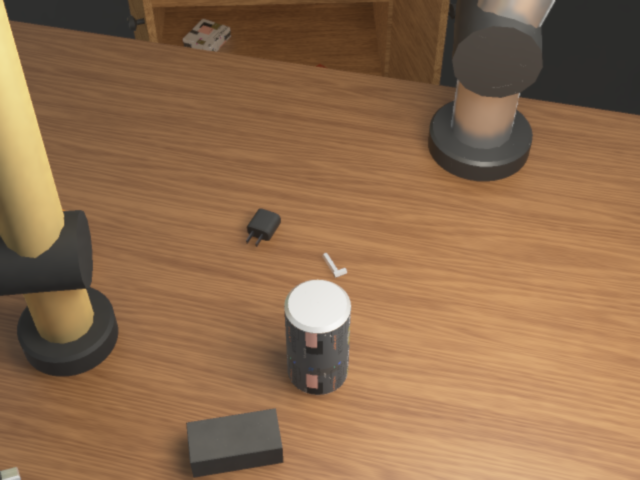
Query: Estimate how far from the lens the can near (317, 336) is. Measure in inches.
Result: 35.1 inches.
Query: Nearer to camera: the spot at (506, 100), or the spot at (70, 7)?
Result: The spot at (506, 100).
Query: Which one is closer up, the box near (234, 442) or the charger near (263, 225)?
Result: The box.
Query: please estimate depth for the spot at (453, 81)
Measure in inches.
Result: 98.6 inches.
Query: Who's farther from the camera here, the spot at (134, 264) or the spot at (30, 278)?
Result: The spot at (134, 264).
Query: depth of the spot at (279, 221)
Measure in inches.
Result: 44.4 inches.
